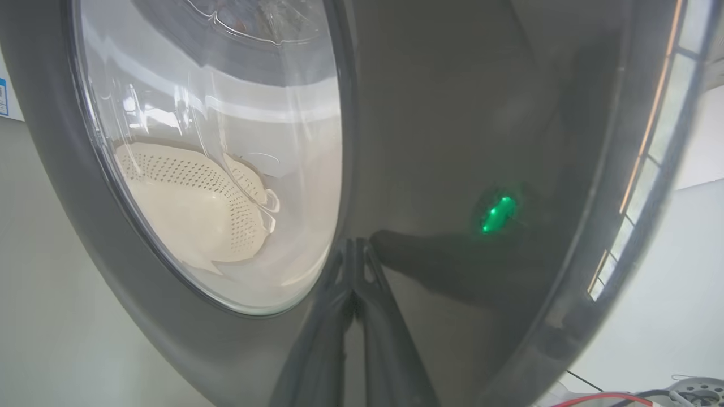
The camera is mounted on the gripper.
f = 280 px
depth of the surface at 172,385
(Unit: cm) 46.1 centimeters
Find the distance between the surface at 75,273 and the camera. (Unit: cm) 42.6 centimeters
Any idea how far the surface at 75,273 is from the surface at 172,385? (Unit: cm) 24.7 centimeters
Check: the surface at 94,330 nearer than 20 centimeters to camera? no
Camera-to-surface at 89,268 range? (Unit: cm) 44.2 centimeters
